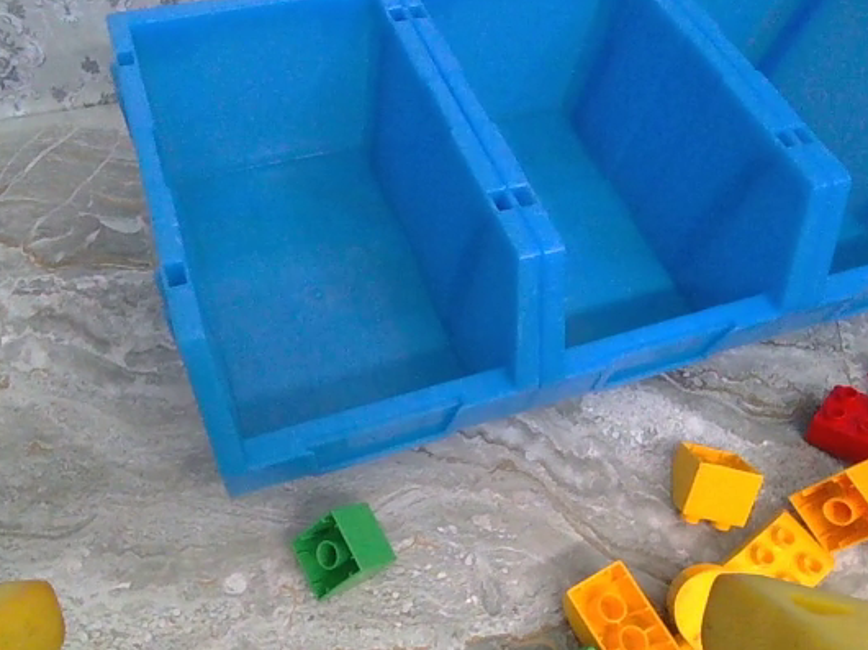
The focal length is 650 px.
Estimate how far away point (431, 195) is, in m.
0.335
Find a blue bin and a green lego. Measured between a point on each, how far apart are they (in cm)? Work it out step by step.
Blue bin: at (811, 35), depth: about 42.1 cm
Green lego: at (346, 547), depth: about 29.7 cm
Gap in the image plane: about 43.0 cm
Depth gap = 42.1 - 29.7 = 12.4 cm
Distance = sqrt(gap in the image plane^2 + depth gap^2) = sqrt(43.0^2 + 12.4^2) = 44.8 cm
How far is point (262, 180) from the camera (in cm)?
41.9
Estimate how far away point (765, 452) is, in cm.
35.5
